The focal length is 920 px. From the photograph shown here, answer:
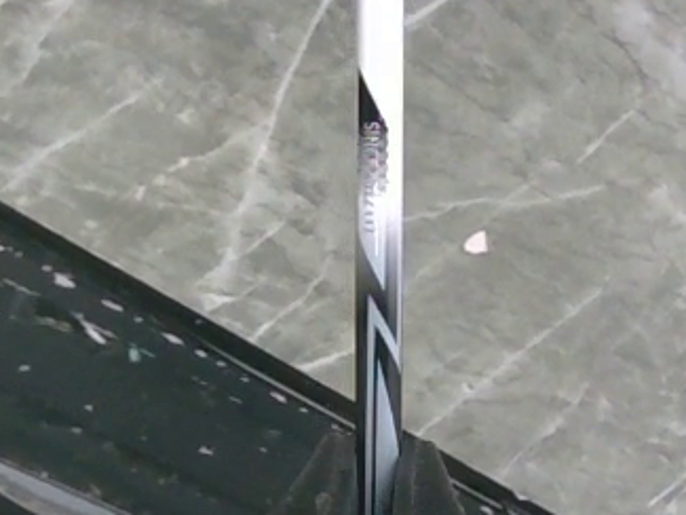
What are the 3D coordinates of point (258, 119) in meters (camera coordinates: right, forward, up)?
(-0.027, 0.304, 0.044)

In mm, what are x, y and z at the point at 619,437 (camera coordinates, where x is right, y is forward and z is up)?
(116, 370, -75)

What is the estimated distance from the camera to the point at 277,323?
1.040ft

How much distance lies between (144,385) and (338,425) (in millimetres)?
71

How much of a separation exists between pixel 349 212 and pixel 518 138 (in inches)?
2.72

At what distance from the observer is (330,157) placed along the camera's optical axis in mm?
313

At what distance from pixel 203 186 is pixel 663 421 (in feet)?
0.705

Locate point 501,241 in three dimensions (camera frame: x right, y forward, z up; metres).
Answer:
(0.059, 0.338, 0.005)

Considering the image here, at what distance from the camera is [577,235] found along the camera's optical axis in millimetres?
347

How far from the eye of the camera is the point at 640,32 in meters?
0.341

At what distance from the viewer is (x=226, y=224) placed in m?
0.307

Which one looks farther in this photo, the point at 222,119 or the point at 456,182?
the point at 456,182

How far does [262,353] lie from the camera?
0.317 metres

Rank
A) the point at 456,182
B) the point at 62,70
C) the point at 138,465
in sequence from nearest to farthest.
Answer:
the point at 62,70
the point at 138,465
the point at 456,182

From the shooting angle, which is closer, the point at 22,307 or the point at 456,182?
the point at 22,307

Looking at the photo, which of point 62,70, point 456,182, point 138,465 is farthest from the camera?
point 456,182

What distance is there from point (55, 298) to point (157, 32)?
8.8 cm

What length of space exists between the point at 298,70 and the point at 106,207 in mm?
75

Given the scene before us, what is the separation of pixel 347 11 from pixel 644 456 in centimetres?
21.8

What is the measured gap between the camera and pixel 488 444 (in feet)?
1.151

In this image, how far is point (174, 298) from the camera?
305 millimetres

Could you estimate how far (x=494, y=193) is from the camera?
334 millimetres
